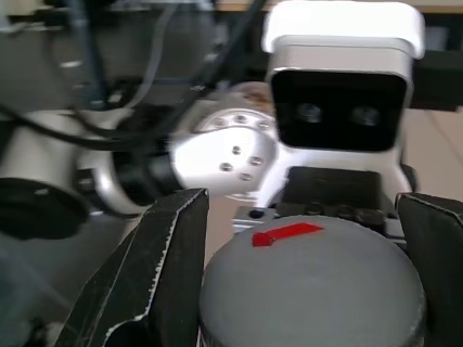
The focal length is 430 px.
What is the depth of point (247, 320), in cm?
8.0
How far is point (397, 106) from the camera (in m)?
0.136
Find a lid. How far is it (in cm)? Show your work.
Location: (309, 310)
Endpoints: (200, 312), (425, 312)
Apparent size = 425 - 200 = 225 px
True size ≈ 4.3 cm
Depth = focal length * true size / apparent size = 430 * 4.3 / 225 = 8.2 cm
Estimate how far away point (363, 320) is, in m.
0.080
